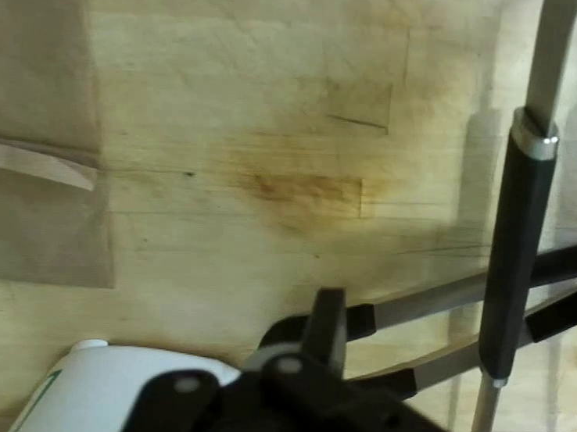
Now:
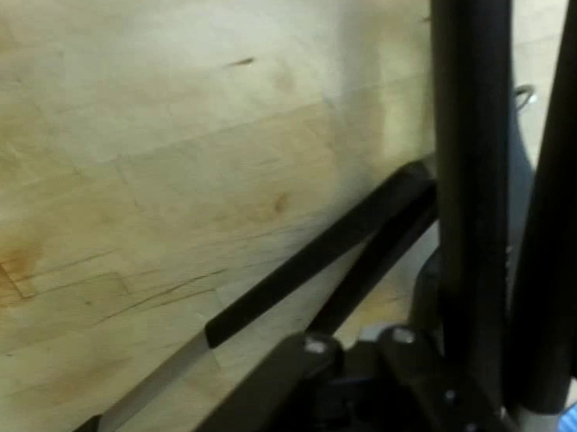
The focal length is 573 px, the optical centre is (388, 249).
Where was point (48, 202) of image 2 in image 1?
[431, 153]
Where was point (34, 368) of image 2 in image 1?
[327, 272]
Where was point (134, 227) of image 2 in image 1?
[477, 192]
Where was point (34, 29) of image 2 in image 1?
[519, 19]
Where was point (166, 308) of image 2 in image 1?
[453, 260]
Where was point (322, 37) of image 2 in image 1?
out of view
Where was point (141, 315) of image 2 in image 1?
[433, 259]
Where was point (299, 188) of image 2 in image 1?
out of view
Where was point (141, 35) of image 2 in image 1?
out of view
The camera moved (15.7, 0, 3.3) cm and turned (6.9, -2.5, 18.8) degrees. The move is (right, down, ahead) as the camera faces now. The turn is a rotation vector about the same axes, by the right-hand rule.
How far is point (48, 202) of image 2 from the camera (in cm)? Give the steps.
In image 1: (431, 153)
Lens distortion: small
With the camera's turn undone = (431, 153) rotated by (-6.9, 2.5, -18.8) degrees = (433, 209)
Shift in x = 433 - 48 = 385 px
Pixels from centre = 433 - 388 = 45 px
Depth = (focal length × move right - pixels from centre × move ahead) / shift = (573 × 15.7 - 45 × 3.3) / 385 = (8996.1 - 148.5) / 385 = 8847.6 / 385 = 23.0 cm
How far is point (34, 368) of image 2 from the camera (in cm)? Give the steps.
In image 1: (327, 272)
Lens distortion: small
With the camera's turn undone = (327, 272) rotated by (-6.9, 2.5, -18.8) degrees = (373, 355)
Shift in x = 373 - 34 = 339 px
Pixels from centre = 373 - 388 = -15 px
Depth = (focal length × move right - pixels from centre × move ahead) / shift = (573 × 15.7 - (-15) × 3.3) / 339 = (8996.1 - (-49.5)) / 339 = 9045.6 / 339 = 26.7 cm
